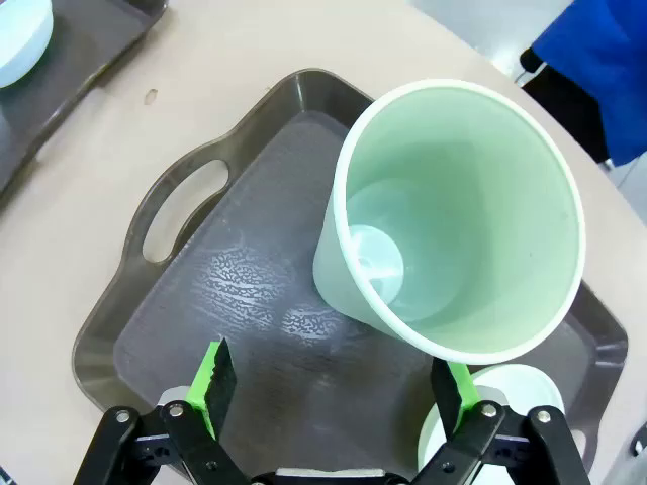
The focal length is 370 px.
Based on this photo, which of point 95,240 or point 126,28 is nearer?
point 95,240

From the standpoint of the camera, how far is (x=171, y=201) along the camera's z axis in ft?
0.825

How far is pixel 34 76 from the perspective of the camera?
0.810 ft

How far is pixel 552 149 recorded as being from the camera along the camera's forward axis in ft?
0.354

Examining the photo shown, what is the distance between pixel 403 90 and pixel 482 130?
4.0 cm

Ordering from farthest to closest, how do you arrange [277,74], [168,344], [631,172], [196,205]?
[631,172]
[277,74]
[196,205]
[168,344]

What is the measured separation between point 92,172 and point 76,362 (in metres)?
0.146

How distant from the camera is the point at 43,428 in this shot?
0.683ft

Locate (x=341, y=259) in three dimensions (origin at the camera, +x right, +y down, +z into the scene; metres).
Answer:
(0.005, 0.003, 0.103)

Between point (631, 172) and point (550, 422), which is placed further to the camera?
point (631, 172)

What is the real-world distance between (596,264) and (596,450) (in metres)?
0.179

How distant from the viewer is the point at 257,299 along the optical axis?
24.4 cm

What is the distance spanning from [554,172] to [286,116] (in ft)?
0.659

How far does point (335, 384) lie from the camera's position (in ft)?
0.793

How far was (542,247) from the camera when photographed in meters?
0.121

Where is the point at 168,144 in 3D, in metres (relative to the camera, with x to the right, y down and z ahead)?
(-0.121, -0.079, 0.258)

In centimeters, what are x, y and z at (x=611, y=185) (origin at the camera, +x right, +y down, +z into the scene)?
(31.5, -6.9, 31.3)

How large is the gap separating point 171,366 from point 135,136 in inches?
6.97

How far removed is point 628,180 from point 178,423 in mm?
2200

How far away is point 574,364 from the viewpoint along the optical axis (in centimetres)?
26.9

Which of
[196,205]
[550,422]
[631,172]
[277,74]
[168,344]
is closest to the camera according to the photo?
[550,422]

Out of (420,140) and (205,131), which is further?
(205,131)

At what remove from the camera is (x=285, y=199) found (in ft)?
0.848
